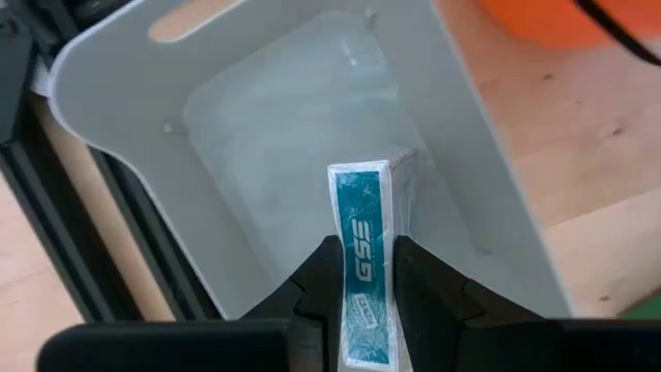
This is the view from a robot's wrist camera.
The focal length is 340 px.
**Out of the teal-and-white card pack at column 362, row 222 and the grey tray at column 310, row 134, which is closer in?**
teal-and-white card pack

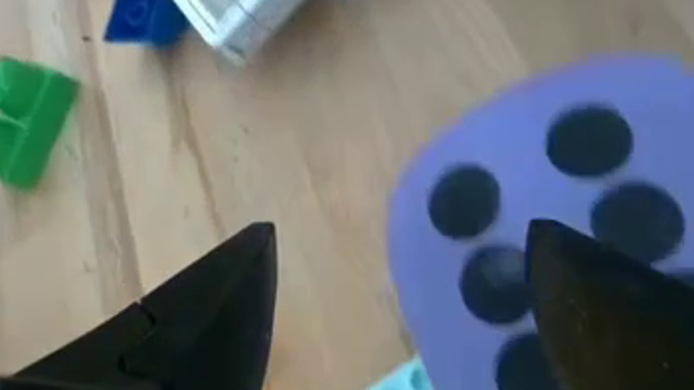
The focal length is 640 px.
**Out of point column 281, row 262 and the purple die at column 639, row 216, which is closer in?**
purple die at column 639, row 216

